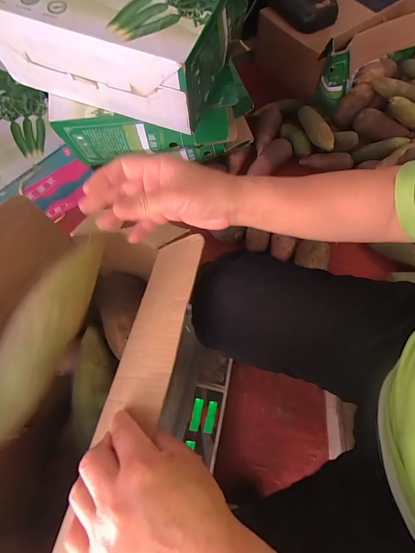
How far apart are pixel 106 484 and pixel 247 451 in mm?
495

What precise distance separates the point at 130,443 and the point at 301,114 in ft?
3.27

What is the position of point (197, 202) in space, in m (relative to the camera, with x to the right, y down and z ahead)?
(-0.007, -0.068, 0.258)

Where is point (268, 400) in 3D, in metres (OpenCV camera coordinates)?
(0.137, 0.266, 0.663)

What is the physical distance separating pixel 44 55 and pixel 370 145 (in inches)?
32.71

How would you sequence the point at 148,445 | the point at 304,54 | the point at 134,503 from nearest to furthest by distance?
the point at 134,503, the point at 148,445, the point at 304,54

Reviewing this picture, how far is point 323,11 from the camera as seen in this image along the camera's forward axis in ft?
2.83

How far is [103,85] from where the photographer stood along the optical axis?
1.524 ft

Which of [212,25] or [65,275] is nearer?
[65,275]

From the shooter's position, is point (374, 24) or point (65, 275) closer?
point (65, 275)

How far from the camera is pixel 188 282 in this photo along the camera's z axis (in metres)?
0.31

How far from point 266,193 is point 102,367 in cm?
34.1

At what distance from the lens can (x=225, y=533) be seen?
20.9 centimetres

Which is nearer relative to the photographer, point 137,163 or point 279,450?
point 137,163

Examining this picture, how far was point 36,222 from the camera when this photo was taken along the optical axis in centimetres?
36.2

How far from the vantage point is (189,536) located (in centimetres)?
20.2

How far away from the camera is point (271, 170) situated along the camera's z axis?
2.879 ft

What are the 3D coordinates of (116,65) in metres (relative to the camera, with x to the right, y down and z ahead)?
(-0.134, -0.317, 0.420)

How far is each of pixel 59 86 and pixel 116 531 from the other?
2.007ft

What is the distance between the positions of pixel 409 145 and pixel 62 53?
0.84 metres

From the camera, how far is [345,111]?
2.608 ft

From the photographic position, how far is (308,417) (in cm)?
64.7

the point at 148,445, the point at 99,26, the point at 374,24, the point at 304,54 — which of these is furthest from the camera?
the point at 304,54
